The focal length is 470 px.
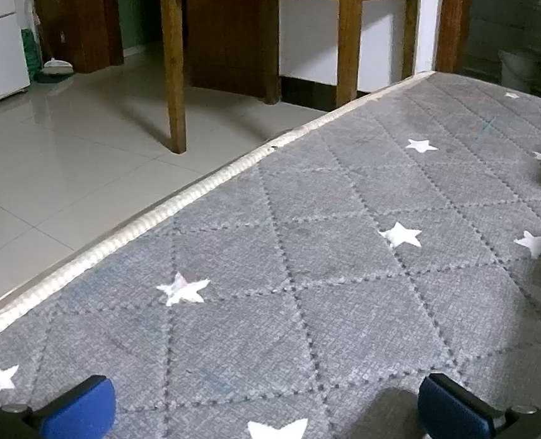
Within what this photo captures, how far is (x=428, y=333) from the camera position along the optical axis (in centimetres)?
16.8

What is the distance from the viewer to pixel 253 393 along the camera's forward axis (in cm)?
14.6

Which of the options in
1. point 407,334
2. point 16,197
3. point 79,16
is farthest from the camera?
point 79,16

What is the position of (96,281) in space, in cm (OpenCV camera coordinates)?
(-7.7, 2.6, 19.6)

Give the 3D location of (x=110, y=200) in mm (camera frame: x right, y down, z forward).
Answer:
(-546, -72, 1546)

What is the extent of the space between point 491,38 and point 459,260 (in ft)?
11.744

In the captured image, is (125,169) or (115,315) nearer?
(115,315)

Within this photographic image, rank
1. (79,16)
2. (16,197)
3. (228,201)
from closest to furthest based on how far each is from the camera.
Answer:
(228,201) < (16,197) < (79,16)

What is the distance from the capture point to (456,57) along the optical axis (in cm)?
178.4

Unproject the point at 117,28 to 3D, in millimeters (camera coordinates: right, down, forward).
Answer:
(-1107, -1429, 3137)

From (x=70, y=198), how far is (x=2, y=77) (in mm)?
1747

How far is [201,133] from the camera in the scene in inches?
79.38

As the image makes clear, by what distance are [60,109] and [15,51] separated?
738 millimetres

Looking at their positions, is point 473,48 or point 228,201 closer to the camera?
point 228,201

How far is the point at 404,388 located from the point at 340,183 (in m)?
0.145

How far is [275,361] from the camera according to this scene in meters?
0.157

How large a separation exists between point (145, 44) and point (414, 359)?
3.751 meters

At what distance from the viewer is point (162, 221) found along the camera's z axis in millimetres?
237

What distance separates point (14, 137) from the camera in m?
2.130

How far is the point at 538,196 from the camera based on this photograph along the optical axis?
0.853ft

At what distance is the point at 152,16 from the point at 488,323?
12.550 feet

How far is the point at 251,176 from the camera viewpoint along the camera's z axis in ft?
0.906

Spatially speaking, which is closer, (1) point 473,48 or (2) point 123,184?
(2) point 123,184
